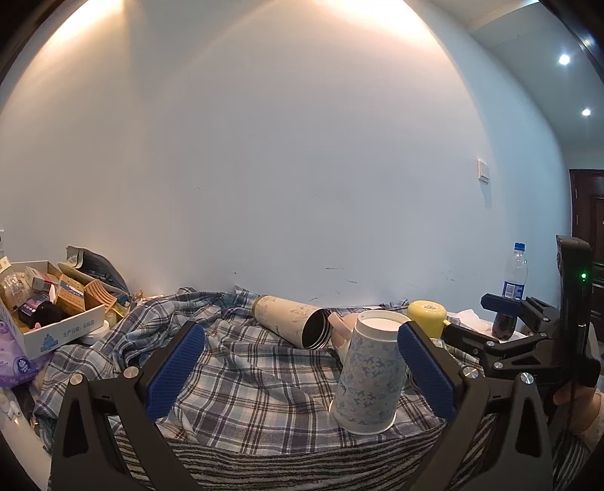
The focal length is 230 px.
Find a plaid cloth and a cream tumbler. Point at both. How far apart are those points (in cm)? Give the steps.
Plaid cloth: pixel (241, 377), depth ≈ 30.3 cm
Cream tumbler: pixel (290, 321), depth ≈ 39.5 cm
Difference in the image plane ≈ 9.7 cm
Depth difference = 39.5 − 30.3 = 9.2 cm
Total distance = √(difference in the image plane² + depth difference²) = √(9.7² + 9.2²) = 13.4 cm
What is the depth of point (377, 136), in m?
0.614
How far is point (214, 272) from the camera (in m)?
0.568
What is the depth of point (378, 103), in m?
0.599
